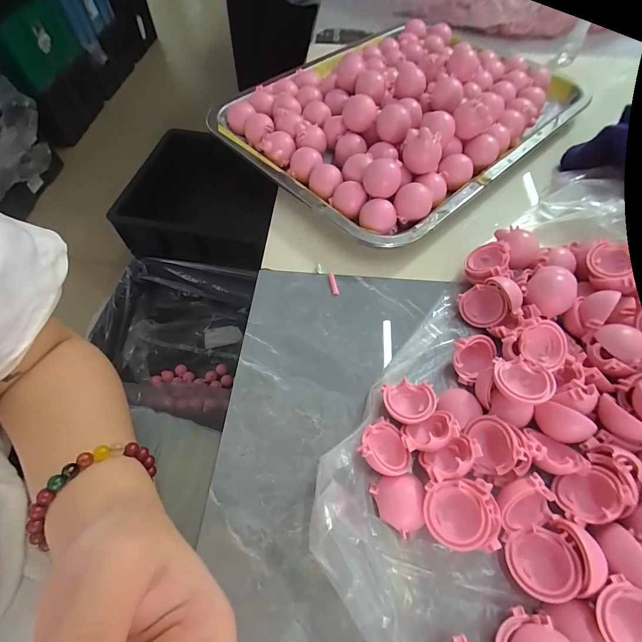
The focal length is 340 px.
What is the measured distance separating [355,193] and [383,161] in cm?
3.1

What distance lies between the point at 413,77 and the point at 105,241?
148.8 centimetres

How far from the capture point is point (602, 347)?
205 mm

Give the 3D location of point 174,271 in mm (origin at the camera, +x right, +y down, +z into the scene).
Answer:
(-403, -137, 934)

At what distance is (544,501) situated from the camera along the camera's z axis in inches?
6.92

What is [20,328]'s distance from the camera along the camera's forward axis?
0.223m

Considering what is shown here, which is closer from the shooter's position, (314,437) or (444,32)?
(314,437)

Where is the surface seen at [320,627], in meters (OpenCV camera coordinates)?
(0.000, 0.143, 0.158)

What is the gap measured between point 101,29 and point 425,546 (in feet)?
7.257

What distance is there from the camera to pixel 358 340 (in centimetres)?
23.6

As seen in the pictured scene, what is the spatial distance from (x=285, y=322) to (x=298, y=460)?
9.3cm

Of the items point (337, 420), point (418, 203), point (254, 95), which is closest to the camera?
point (337, 420)

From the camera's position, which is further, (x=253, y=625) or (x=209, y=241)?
(x=209, y=241)

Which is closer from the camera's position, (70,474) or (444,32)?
(70,474)

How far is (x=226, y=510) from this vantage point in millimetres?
183

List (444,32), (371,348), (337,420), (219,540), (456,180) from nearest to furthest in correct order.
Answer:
1. (219,540)
2. (337,420)
3. (371,348)
4. (456,180)
5. (444,32)

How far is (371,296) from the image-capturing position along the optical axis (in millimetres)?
256

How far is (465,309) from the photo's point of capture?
24.1cm

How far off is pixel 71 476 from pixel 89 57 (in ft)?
6.577

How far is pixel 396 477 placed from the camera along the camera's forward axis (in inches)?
7.08

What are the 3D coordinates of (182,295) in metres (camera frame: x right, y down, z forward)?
(-0.377, -0.070, 0.924)

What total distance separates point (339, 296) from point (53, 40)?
1.882 m

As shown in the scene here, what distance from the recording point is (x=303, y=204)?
29.1cm
